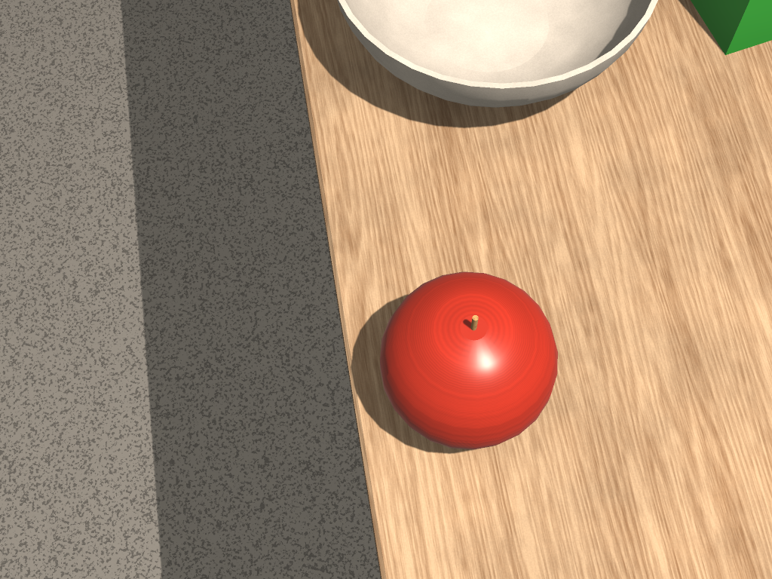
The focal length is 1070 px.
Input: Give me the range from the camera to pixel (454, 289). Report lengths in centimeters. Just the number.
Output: 46.1
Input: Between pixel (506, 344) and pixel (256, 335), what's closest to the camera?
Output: pixel (506, 344)
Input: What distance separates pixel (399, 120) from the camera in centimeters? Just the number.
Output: 58.1
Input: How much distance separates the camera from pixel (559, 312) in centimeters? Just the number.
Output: 53.1
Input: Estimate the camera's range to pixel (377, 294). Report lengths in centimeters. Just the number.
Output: 53.6
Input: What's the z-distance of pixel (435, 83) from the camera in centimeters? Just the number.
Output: 52.4
